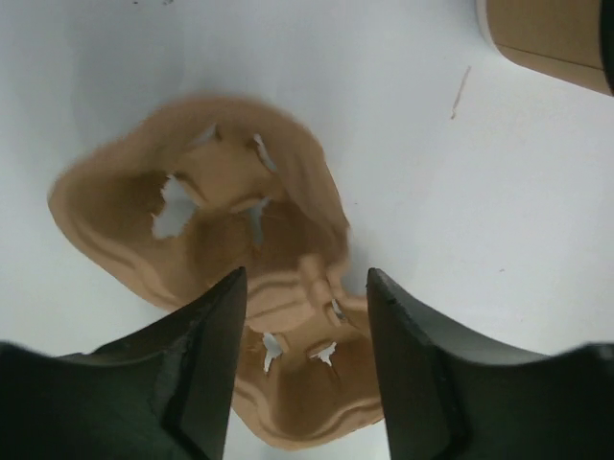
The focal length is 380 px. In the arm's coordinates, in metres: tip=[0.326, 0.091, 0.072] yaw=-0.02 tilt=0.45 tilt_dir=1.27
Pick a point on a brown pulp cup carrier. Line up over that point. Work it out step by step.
Brown pulp cup carrier: pixel (305, 402)
Going straight down, the gripper lands at: (302, 261)
Error right in the image ≈ 0.002 m
Error up in the image ≈ -0.109 m
Image right, in the arm's axes = (cos(yaw), sin(yaw)) = (cos(-0.02), sin(-0.02)) = (1.000, -0.020)
Image up, in the arm's axes = (-sin(yaw), cos(yaw)) = (0.020, 1.000)
Move = error right × image right + error up × image up = 0.002 × (1.000, -0.020) + (-0.109) × (0.020, 1.000) = (0.000, -0.109) m
New position = tip + move = (0.326, 0.091) + (0.000, -0.109) = (0.326, -0.018) m
Distance to move = √(0.000² + (-0.109)²) = 0.109 m
Lined up before the move (within 0.02 m)? 0.109 ≥ 0.02, so no
